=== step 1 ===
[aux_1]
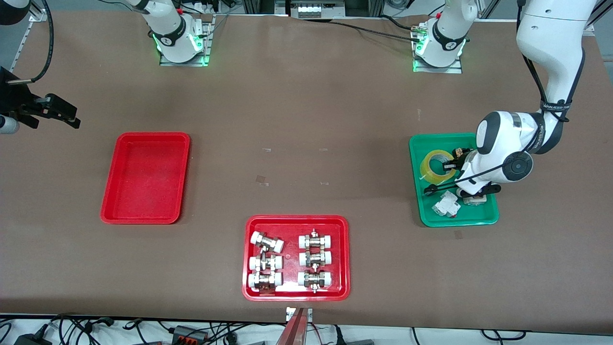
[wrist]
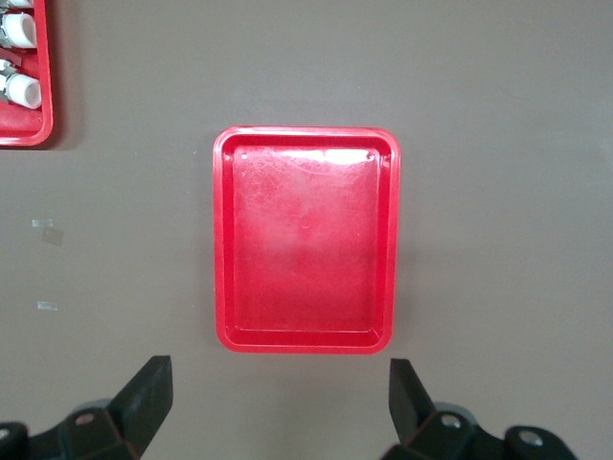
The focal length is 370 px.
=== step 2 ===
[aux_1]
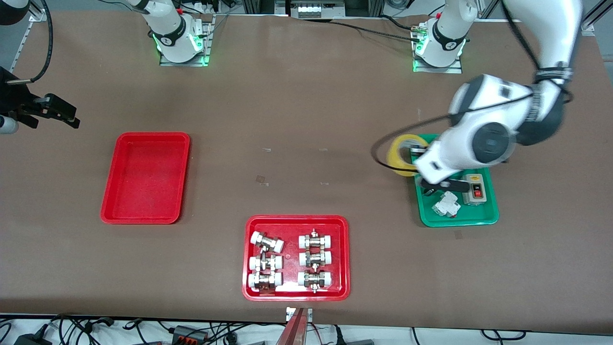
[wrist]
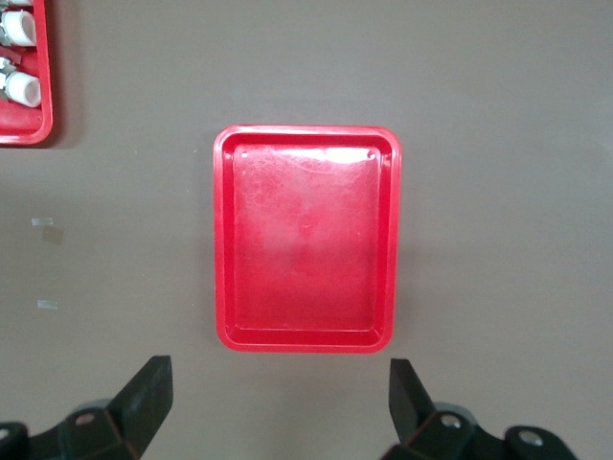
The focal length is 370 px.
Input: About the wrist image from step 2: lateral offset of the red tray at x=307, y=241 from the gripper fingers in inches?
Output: right: 0.5 inches
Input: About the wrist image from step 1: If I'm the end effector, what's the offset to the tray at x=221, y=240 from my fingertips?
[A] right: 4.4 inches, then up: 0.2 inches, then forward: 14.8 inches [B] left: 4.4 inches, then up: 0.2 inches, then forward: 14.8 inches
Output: B
